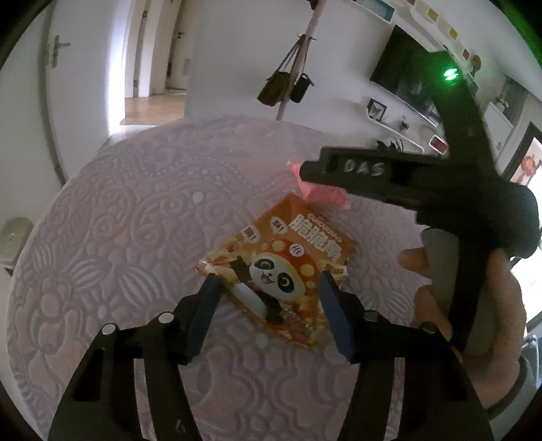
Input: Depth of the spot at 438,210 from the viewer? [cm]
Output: 6.4 cm or so.
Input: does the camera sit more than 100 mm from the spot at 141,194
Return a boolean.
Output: true
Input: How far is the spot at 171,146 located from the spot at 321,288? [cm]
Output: About 20.1 cm.
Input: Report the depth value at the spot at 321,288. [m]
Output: 0.112 m or so.
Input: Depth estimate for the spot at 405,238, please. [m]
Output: Somewhere near 0.216 m.
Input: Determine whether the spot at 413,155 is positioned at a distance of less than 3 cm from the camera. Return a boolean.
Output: false
